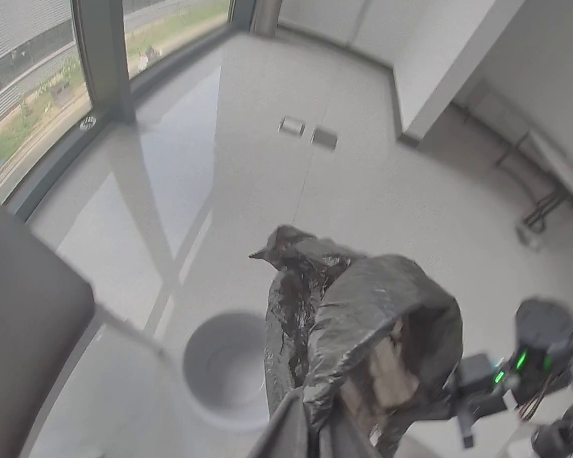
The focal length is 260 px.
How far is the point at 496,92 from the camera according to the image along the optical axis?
1716mm

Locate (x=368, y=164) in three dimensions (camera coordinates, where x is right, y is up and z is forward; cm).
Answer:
(39.7, 32.4, 123.7)

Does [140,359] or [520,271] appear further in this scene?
[520,271]

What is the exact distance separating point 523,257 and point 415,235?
0.933 metres

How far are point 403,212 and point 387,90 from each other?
133.6cm

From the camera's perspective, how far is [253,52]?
1.668 metres

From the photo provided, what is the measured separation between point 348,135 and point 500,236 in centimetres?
107.3

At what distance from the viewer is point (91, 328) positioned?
288 mm

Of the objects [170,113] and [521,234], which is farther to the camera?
[521,234]

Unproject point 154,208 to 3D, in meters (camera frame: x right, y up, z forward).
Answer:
(-0.439, 0.076, 0.828)

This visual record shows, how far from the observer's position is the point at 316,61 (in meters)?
1.826

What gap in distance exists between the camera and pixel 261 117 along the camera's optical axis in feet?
4.063

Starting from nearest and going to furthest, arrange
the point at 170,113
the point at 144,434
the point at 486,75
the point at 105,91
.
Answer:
the point at 144,434
the point at 105,91
the point at 170,113
the point at 486,75

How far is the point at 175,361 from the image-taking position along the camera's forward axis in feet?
1.975

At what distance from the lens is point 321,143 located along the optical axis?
123.2cm

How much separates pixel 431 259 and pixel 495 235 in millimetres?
656

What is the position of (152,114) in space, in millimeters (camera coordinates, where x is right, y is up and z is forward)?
(-608, 527, 1078)

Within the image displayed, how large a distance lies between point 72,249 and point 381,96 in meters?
2.044

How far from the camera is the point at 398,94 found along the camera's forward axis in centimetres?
170.7

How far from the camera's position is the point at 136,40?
99.1 centimetres

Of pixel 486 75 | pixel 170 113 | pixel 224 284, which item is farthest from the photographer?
pixel 486 75

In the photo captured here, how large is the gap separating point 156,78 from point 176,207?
2.710 feet

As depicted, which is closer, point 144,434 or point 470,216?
point 144,434
